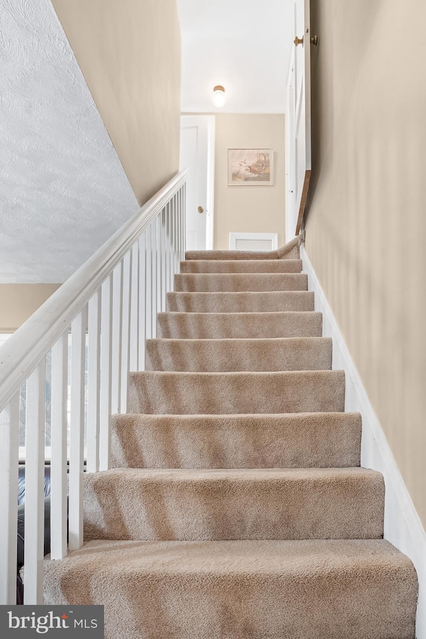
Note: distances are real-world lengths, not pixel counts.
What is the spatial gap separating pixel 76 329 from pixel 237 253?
231cm

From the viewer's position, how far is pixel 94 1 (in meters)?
1.47

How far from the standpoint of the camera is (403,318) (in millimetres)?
1290

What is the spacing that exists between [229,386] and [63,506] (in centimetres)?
83

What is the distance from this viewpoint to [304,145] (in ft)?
8.46

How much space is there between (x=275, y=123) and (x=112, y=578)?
16.9 feet

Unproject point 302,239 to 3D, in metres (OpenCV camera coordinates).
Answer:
(0.58, -0.52, 3.18)

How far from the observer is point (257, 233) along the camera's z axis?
5.32 meters

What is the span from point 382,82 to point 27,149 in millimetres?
1173

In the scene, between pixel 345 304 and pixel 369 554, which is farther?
pixel 345 304

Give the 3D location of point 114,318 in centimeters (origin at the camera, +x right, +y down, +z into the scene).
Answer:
(-33, 0, 168)

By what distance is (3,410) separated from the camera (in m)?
0.94

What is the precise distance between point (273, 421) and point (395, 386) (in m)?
0.44

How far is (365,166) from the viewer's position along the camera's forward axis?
5.48ft

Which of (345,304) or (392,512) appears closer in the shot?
(392,512)

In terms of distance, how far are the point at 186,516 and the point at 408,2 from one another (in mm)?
1463

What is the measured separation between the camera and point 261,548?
130 centimetres

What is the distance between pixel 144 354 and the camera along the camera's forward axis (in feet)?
6.87

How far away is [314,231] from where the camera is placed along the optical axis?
9.07 feet

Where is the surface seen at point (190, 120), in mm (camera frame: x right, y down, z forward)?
(-250, -2172, 5352)

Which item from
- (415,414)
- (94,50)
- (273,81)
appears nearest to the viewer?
(415,414)

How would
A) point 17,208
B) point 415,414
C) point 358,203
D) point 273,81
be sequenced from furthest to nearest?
point 273,81 → point 17,208 → point 358,203 → point 415,414
